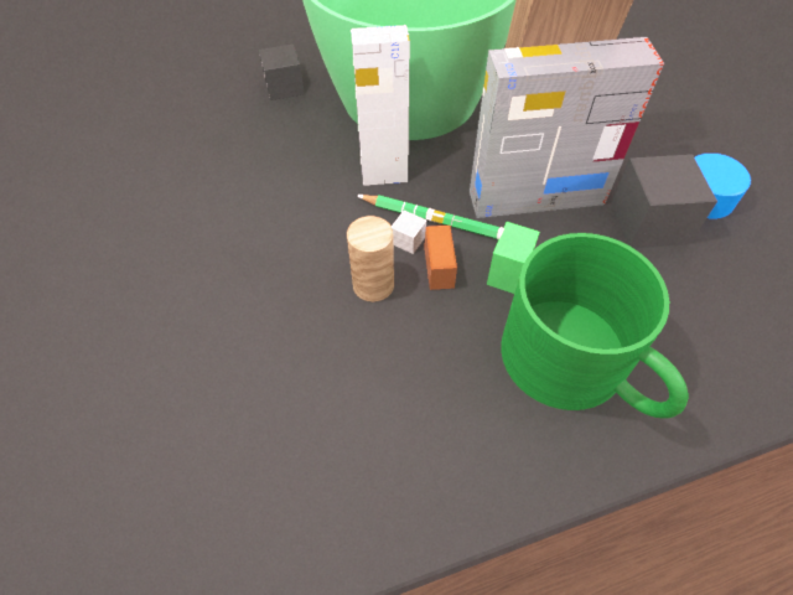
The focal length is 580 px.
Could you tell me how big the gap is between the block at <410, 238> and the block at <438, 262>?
5 mm
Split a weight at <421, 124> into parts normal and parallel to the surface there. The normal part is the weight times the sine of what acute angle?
16 deg
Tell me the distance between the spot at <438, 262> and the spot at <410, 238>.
39 mm
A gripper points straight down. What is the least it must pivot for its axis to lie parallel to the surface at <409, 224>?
90 deg
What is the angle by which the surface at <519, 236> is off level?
0 deg
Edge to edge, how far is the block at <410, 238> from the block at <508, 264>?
61 mm
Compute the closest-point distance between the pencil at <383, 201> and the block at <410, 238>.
11 mm
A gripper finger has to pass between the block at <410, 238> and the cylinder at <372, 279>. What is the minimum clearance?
27 mm
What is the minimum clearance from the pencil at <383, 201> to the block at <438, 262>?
19 mm
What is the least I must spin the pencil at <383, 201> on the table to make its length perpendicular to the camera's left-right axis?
69 deg
